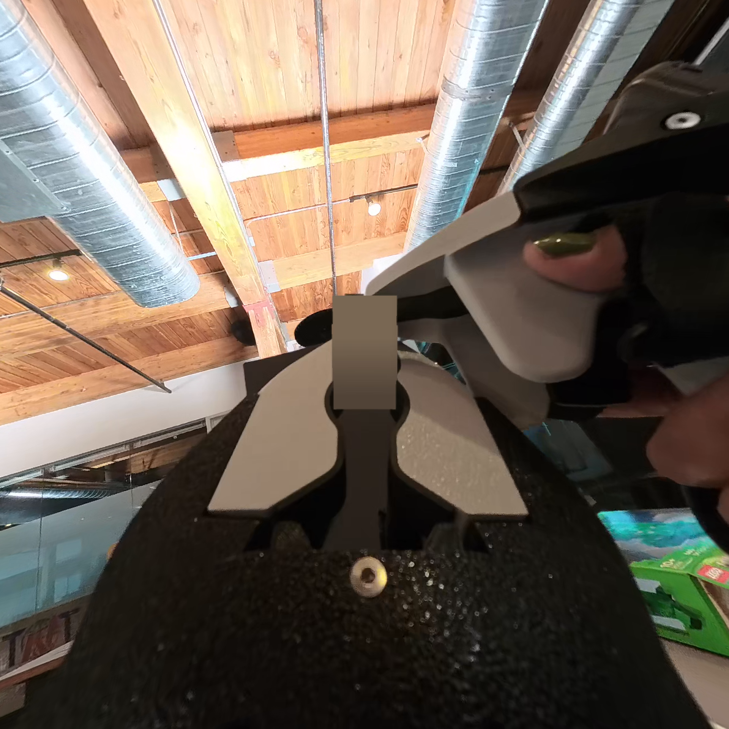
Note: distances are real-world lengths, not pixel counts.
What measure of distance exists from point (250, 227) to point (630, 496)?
10.531 ft

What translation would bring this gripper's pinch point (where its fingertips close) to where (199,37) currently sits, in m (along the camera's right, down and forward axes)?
(-0.922, -1.820, 1.568)

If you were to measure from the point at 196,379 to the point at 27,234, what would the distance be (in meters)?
2.157

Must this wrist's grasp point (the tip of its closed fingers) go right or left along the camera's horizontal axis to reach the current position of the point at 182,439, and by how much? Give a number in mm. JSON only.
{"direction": "left", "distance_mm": 2314}

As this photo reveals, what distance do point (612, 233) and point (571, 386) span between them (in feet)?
0.166

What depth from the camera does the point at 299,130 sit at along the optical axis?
7.259ft

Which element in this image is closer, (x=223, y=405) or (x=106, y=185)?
(x=106, y=185)

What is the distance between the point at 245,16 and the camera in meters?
1.697

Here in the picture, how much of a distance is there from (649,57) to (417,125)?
7.048 ft

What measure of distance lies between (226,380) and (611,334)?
175.83 inches

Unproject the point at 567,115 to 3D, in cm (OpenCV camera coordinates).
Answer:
(140.5, -172.7, 212.2)

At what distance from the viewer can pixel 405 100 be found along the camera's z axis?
235.8 cm

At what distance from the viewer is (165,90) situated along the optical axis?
1.458 m

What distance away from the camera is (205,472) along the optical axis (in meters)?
0.071

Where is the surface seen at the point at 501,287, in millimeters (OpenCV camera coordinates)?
(41, -23, 91)

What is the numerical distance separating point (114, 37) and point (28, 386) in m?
4.441

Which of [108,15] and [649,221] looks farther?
[108,15]

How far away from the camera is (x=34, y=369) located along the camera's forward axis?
3612mm

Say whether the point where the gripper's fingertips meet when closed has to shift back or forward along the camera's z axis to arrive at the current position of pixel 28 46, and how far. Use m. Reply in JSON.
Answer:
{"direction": "forward", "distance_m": 0.931}

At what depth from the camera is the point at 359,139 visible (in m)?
2.217

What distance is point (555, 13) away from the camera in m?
2.173

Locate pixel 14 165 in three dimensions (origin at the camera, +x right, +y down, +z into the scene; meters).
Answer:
(-1.462, -0.831, 1.276)

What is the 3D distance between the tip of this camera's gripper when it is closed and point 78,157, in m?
1.960

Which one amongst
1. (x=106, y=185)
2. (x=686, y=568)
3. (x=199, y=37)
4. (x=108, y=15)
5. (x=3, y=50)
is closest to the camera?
(x=686, y=568)

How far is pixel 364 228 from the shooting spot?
336.9 centimetres

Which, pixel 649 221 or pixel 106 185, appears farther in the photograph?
pixel 106 185

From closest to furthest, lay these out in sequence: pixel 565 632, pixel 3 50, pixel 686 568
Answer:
pixel 565 632 < pixel 686 568 < pixel 3 50
